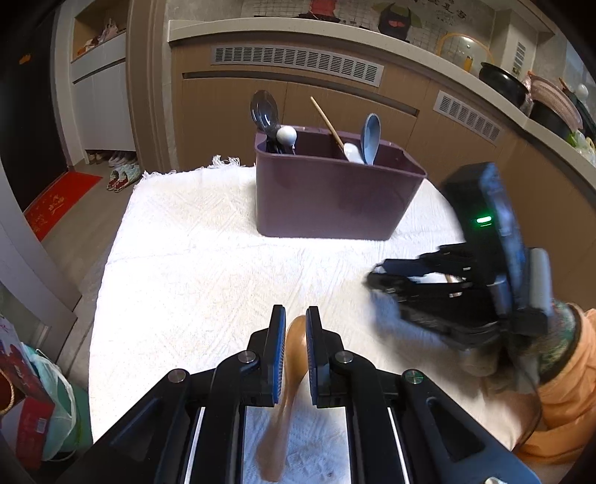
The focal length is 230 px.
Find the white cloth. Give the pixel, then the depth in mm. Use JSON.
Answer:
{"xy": [186, 261], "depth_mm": 226}

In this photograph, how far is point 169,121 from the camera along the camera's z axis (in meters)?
0.762

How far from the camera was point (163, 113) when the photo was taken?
70.5cm

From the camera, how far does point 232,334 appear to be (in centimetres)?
18.5

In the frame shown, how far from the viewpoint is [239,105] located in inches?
27.77

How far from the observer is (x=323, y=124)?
27.61 inches

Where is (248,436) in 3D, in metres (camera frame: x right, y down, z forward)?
(-0.037, 0.140, 0.130)

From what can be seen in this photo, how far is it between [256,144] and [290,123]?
2.100 ft

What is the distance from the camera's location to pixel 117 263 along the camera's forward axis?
20.6 centimetres

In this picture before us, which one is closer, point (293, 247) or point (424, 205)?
point (293, 247)

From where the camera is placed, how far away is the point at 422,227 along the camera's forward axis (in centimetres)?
33.0

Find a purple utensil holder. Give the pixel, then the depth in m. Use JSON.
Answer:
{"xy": [328, 201], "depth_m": 0.233}

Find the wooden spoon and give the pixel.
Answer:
[294,346]

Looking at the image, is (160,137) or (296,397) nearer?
(296,397)

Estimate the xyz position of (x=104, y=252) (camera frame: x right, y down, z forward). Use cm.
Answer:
(-89.1, -0.5, 78.7)

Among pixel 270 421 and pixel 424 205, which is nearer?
pixel 270 421

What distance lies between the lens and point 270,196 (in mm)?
222

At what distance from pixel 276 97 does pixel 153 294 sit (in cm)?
74.8

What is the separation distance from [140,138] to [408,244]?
3.498ft

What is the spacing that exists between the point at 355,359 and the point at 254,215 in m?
0.240
